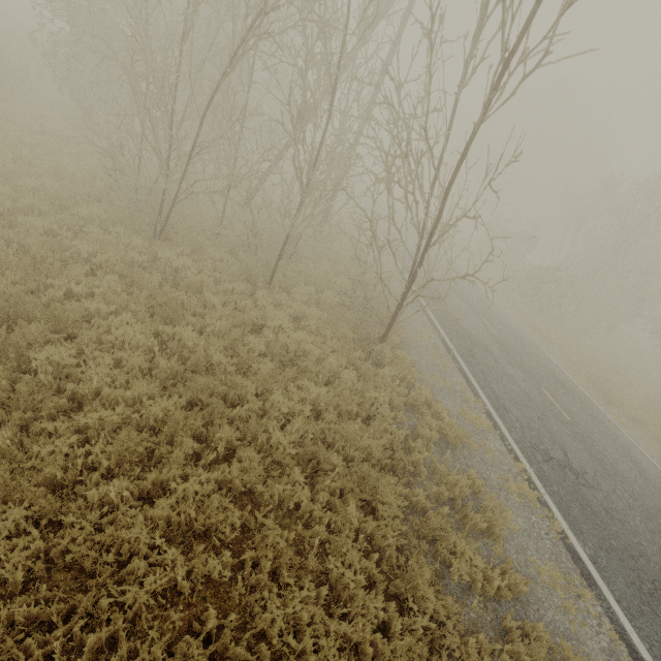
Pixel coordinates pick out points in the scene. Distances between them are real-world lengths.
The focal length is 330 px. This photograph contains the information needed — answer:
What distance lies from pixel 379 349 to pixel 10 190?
10715mm

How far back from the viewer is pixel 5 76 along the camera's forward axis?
13609 millimetres

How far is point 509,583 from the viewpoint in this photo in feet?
18.0

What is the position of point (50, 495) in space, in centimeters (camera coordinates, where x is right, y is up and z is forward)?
(-332, -195, 391)

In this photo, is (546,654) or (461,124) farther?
(461,124)

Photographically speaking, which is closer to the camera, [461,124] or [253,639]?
[253,639]

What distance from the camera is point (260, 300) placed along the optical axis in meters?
9.08

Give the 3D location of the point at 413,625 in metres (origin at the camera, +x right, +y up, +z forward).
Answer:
(1.14, -4.06, 4.55)

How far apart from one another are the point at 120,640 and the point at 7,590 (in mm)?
1318

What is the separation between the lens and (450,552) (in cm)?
579

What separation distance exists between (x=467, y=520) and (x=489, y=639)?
1706mm

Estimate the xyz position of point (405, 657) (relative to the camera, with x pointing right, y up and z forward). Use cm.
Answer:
(93, -405, 409)

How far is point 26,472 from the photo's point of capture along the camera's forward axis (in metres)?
4.05

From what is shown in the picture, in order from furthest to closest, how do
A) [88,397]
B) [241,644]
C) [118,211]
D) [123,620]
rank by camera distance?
[118,211]
[88,397]
[241,644]
[123,620]

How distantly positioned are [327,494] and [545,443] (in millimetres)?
7398

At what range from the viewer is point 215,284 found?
905 cm

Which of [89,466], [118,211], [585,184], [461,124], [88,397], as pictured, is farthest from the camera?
[461,124]

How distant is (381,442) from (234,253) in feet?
26.4

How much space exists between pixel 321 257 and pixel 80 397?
10.2 metres

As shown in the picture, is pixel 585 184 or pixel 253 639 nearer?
pixel 253 639

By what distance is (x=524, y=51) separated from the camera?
4.92 metres

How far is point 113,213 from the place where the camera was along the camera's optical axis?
31.3 feet
